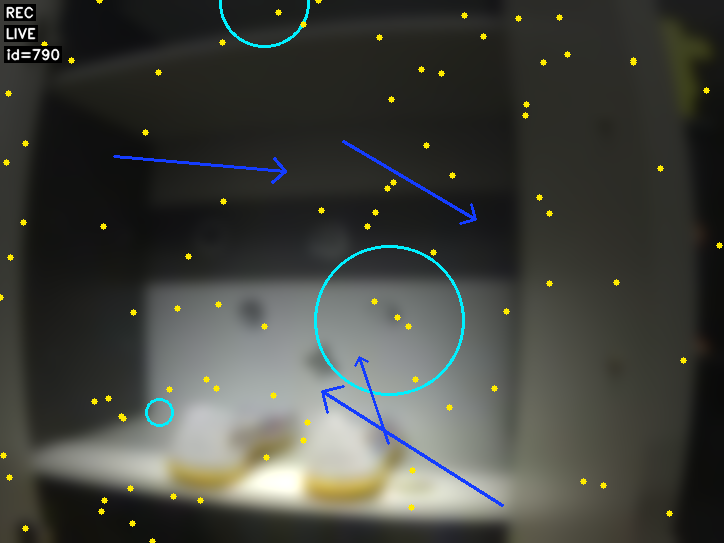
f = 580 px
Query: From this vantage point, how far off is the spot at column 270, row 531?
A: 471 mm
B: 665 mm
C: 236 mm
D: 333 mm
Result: B
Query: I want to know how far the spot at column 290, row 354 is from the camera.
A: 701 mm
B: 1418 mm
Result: A
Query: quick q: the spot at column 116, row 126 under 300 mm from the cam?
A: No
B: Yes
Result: A
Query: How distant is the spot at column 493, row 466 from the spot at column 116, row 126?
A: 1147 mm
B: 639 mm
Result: B
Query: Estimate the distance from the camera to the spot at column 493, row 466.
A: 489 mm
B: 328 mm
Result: A
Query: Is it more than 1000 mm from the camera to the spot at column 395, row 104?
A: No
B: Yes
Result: A
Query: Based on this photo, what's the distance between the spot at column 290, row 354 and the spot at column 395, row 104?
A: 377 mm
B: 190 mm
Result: A
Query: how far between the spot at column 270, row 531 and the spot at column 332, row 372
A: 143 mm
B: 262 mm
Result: B
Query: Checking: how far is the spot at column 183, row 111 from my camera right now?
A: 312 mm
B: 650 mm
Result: B
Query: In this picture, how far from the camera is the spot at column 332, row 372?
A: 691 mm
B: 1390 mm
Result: A
